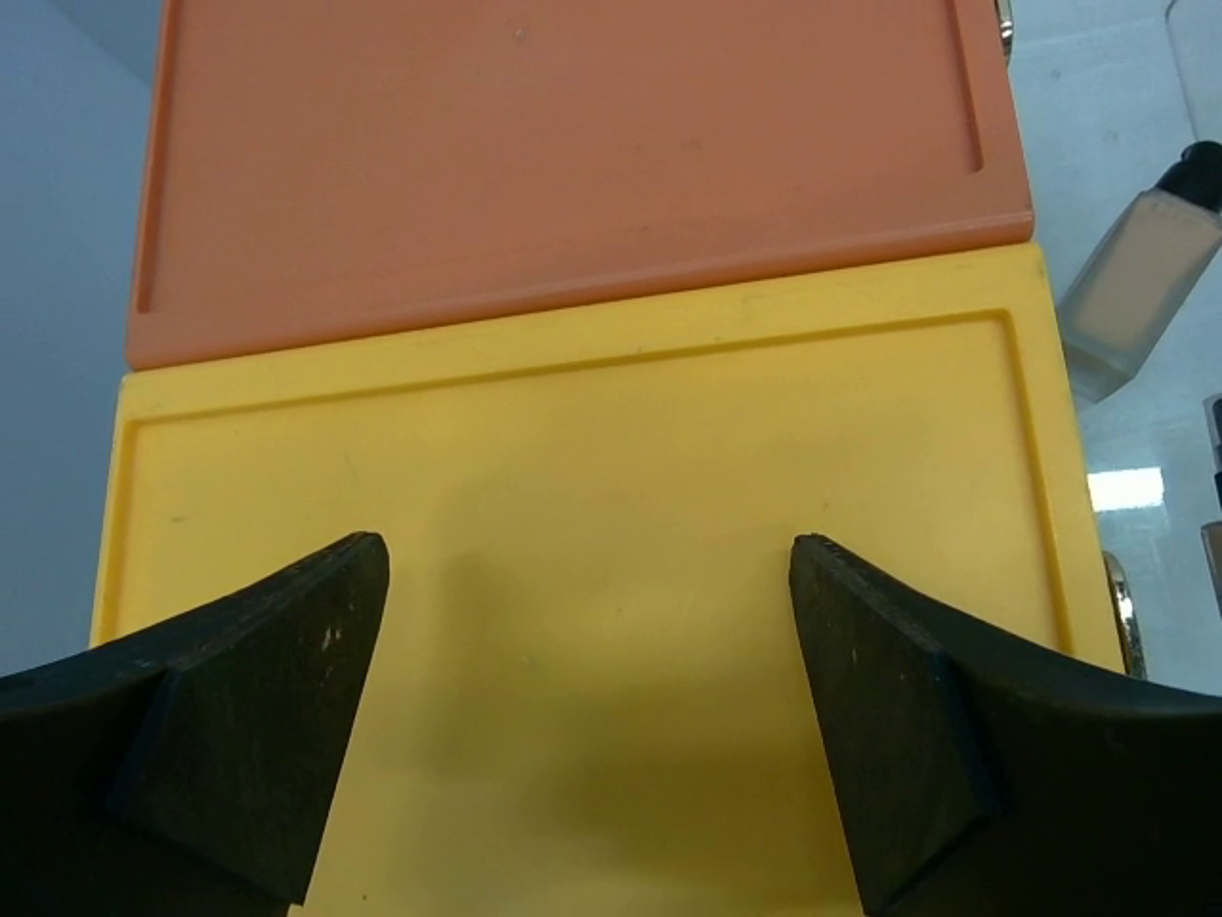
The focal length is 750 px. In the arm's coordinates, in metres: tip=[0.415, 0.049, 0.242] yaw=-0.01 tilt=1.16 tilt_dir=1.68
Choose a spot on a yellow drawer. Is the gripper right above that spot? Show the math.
Yellow drawer: at (575, 440)
Going straight down, the gripper lands at: (608, 561)
Offset right in the image ≈ -0.007 m
Offset up in the image ≈ 0.028 m
Image right, in the arm's axes = (cos(yaw), sin(yaw)) = (cos(-0.01), sin(-0.01)) = (1.000, -0.010)
Image up, in the arm's axes = (-sin(yaw), cos(yaw)) = (0.010, 1.000)
Move = offset right × image right + offset up × image up = -0.007 × (1.000, -0.010) + 0.028 × (0.010, 1.000) = (-0.007, 0.028) m
Target = tip + move = (0.415, 0.049) + (-0.007, 0.028) = (0.408, 0.077) m
Length of the move = √((-0.007)² + 0.028²) = 0.029 m
Lined up (within 0.02 m)? 0.029 ≥ 0.02, so no
